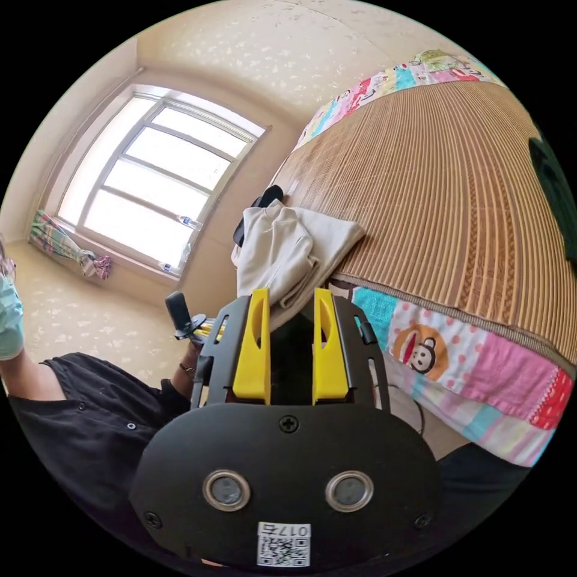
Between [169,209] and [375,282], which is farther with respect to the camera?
[169,209]

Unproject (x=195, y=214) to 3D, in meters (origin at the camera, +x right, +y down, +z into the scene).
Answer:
(-1.130, -0.960, 1.736)

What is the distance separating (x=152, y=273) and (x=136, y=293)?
13.36 inches

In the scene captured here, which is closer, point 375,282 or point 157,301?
point 375,282

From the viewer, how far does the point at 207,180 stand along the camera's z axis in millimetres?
1689

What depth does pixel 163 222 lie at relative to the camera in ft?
5.21

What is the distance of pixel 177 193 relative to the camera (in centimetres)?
156.8

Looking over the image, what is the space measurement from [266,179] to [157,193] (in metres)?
1.36

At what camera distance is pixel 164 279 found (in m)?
1.66

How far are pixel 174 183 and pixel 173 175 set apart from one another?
0.10m

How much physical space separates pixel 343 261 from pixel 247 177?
6.445 feet

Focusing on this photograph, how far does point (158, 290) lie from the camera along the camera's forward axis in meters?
1.65

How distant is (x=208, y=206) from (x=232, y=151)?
0.93 metres

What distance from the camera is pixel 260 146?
5.230ft

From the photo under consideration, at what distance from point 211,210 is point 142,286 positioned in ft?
4.01

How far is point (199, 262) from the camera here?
178.0cm

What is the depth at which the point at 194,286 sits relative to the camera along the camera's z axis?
1833 millimetres

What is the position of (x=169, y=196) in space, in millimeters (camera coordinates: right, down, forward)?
(-1427, -1177, 1532)

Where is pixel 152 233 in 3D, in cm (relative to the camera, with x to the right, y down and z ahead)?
(-163.3, -72.5, 155.9)

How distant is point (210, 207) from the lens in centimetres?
165.9
